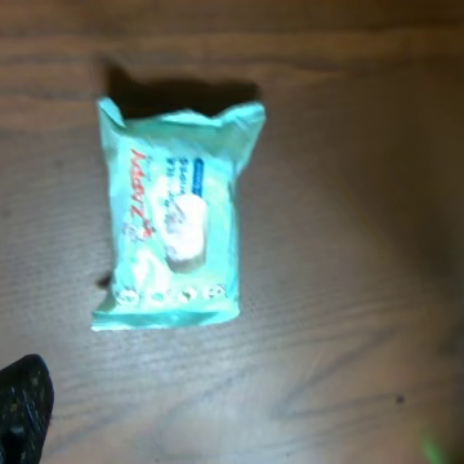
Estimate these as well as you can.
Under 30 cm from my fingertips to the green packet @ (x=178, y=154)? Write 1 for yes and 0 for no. 1
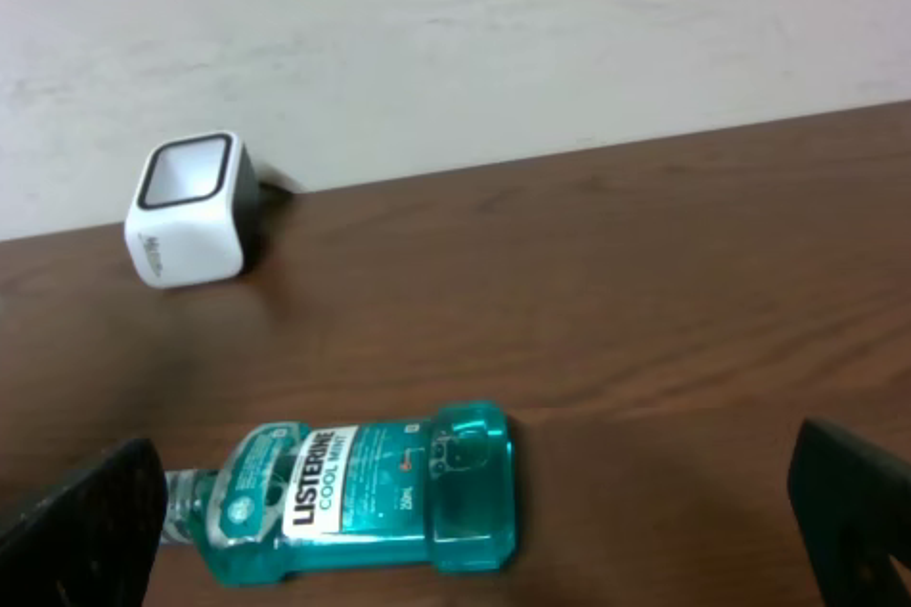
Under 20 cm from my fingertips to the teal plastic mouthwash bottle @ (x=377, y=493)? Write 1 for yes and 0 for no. 1
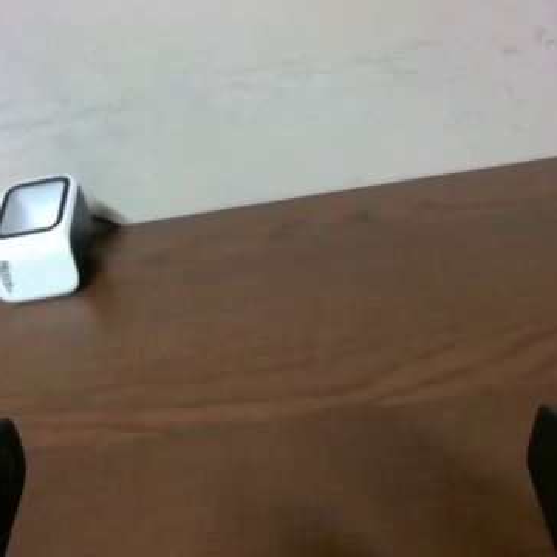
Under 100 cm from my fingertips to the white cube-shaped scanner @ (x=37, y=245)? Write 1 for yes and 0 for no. 1
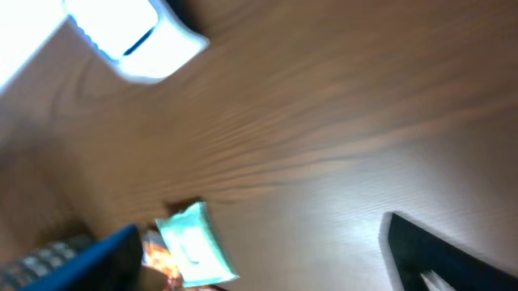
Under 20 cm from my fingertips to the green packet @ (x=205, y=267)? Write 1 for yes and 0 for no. 0
